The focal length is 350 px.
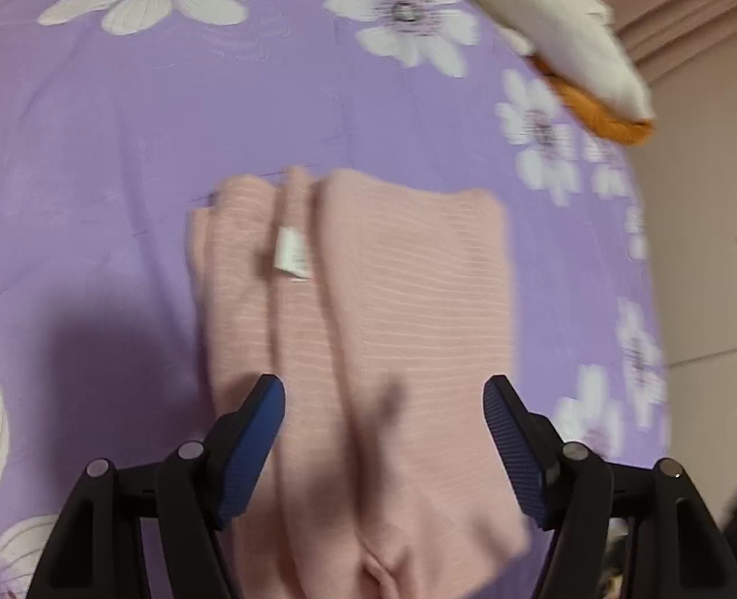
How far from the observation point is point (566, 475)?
6.5 centimetres

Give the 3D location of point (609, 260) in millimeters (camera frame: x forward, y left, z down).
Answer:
(551, -455, -73)

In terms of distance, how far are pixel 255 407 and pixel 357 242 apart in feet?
0.325

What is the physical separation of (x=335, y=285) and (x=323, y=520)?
0.103 meters

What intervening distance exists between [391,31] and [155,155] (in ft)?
1.145

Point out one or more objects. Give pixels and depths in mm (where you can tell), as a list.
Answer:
- white label (291, 254): 156 mm
- pink striped knit garment (388, 329): 169 mm
- purple flowered quilt (102, 134)
- wall (728, 236)

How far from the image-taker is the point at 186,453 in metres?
0.071

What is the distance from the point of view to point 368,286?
168 mm

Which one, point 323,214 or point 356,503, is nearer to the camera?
point 356,503

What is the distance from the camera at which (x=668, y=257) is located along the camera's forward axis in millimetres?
952

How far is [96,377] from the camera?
0.381ft

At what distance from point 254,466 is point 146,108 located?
0.686ft

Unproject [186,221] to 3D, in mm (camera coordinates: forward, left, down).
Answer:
(163, 96, -40)

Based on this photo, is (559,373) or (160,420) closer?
(160,420)

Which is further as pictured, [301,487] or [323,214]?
[323,214]

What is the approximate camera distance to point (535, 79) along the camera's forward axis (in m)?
0.484

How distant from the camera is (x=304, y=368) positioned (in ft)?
0.478

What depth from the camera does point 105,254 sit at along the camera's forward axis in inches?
5.24
